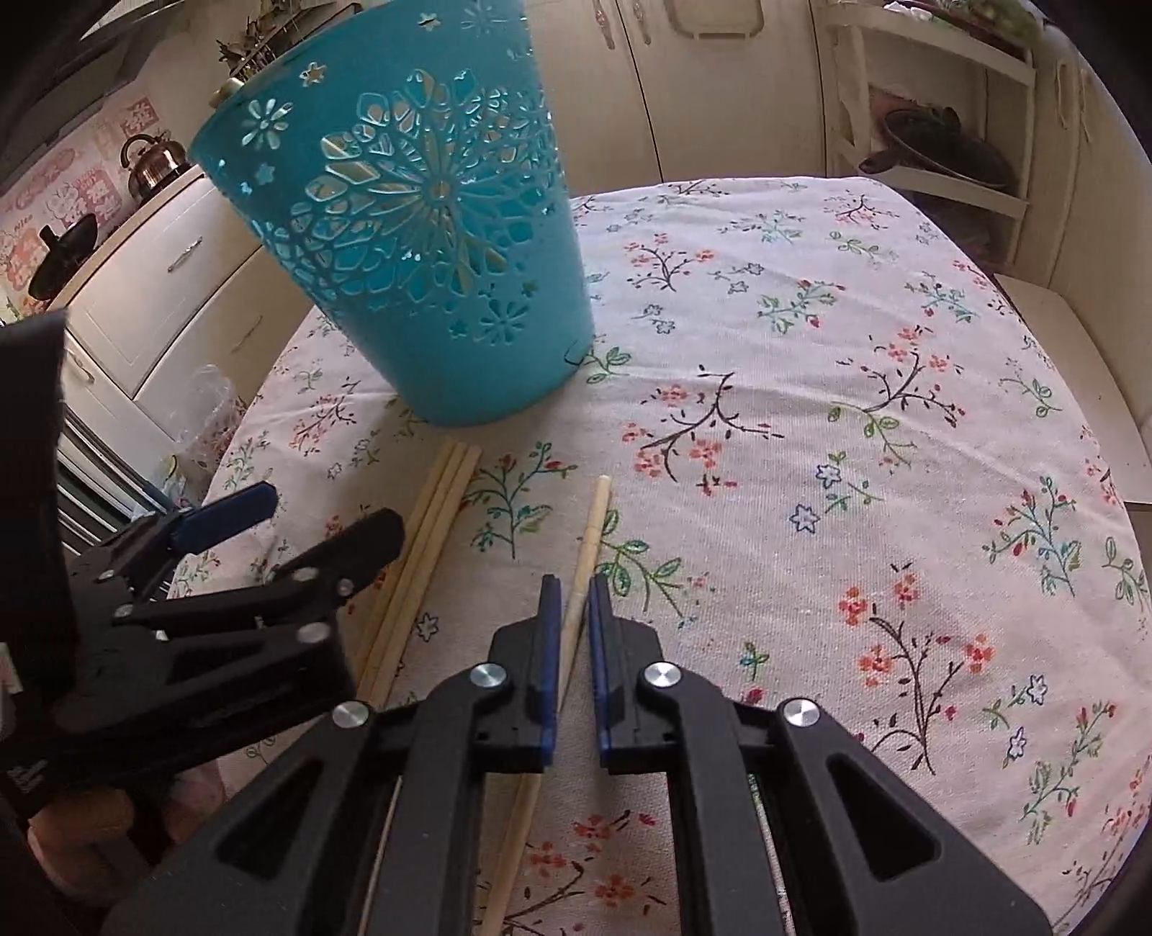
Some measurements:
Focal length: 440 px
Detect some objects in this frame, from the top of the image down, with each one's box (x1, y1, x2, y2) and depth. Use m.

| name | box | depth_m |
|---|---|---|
| teal plastic basket | [191, 0, 593, 426] | 0.086 |
| white kitchen cabinet | [135, 250, 312, 438] | 0.949 |

